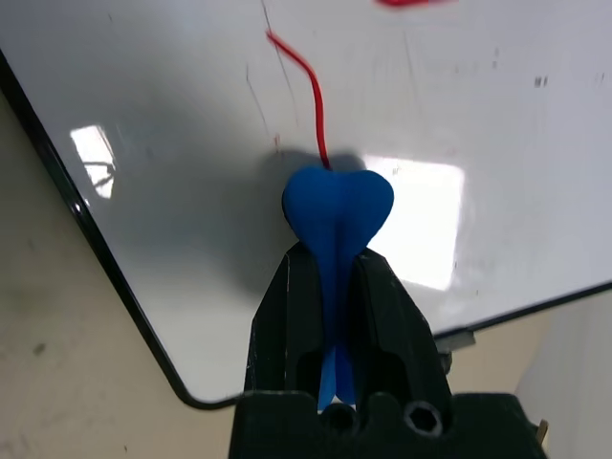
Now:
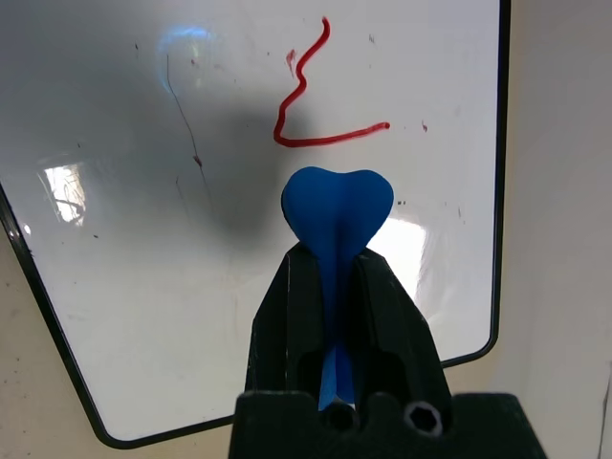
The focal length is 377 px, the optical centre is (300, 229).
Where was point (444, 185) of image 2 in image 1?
[582, 61]
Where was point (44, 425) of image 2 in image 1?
[97, 400]
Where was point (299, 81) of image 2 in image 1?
out of view
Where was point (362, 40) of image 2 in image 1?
out of view
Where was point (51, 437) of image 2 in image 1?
[107, 413]
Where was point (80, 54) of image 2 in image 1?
out of view
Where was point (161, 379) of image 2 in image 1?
[224, 340]
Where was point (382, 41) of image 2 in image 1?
out of view
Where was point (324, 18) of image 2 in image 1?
out of view
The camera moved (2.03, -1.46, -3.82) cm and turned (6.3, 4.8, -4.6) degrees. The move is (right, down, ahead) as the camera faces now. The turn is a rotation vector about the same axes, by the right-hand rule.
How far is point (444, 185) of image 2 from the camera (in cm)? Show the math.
Match in image 1: (582, 61)
Lens distortion: small
Corrected for the turn = (582, 61) rotated by (-6.3, -4.8, 4.6) degrees = (536, 136)
Shift in x = 536 - 444 = 92 px
Pixels from centre = 536 - 300 = 236 px
Depth = (focal length * move right - pixels from centre * move ahead) / shift = (377 * 2.03 - 236 * (-3.82)) / 92 = (765.31 - (-901.52)) / 92 = 1666.83 / 92 = 18.1 cm
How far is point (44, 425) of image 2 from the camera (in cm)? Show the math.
Match in image 1: (97, 400)
Lens distortion: small
Corrected for the turn = (97, 400) rotated by (-6.3, -4.8, 4.6) degrees = (24, 443)
Shift in x = 24 - 44 = -20 px
Pixels from centre = 24 - 300 = -276 px
Depth = (focal length * move right - pixels from centre * move ahead) / shift = (377 * 2.03 - (-276) * (-3.82)) / (-20) = (765.31 - 1054.32) / (-20) = -289.01 / (-20) = 14.5 cm
